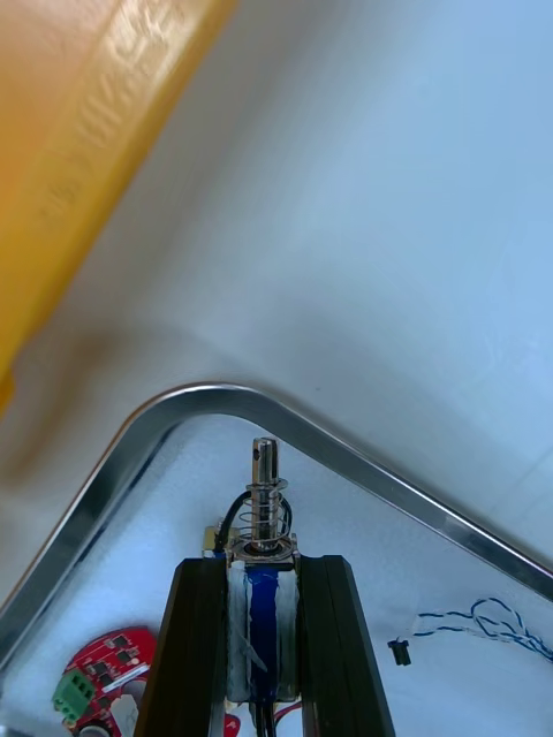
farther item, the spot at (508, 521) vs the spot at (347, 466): spot at (508, 521)
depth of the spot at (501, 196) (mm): 168
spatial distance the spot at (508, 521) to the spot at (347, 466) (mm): 111
